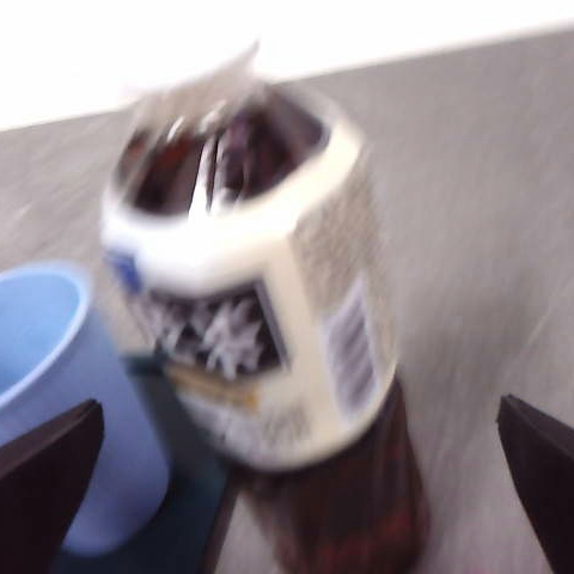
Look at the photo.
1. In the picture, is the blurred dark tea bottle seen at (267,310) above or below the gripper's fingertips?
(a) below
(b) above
(b)
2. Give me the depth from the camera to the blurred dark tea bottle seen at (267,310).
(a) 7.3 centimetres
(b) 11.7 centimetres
(b)
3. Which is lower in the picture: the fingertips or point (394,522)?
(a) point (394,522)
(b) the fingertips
(a)
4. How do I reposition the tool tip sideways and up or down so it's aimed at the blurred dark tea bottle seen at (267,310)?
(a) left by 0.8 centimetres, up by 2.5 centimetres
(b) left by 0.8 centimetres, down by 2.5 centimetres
(a)
